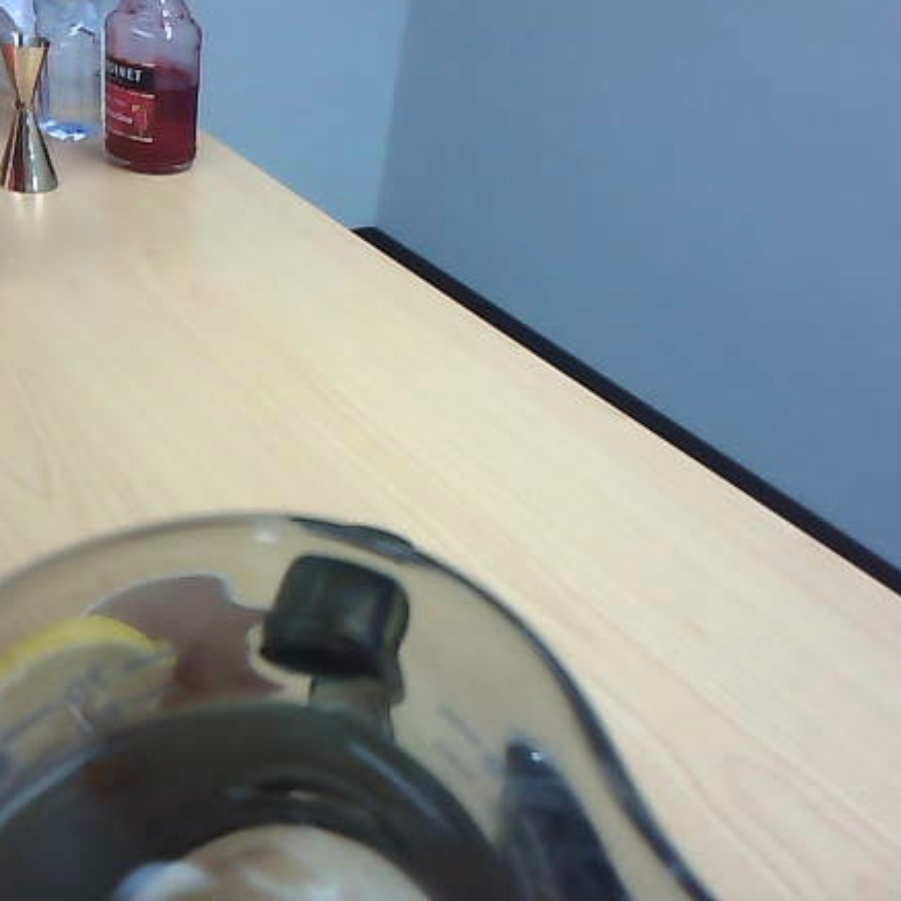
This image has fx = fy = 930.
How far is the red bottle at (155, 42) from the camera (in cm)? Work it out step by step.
Real size ≈ 8.5 cm
Edge pixels: (105, 41), (200, 43)
Apparent size = √((200 − 105)² + (43 − 41)²) = 95 px
Depth = focal length × real size ÷ apparent size = 930 × 8.5 ÷ 95 = 83.2 cm
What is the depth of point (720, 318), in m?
1.734
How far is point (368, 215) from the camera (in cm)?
253.9
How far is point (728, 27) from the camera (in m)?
1.590
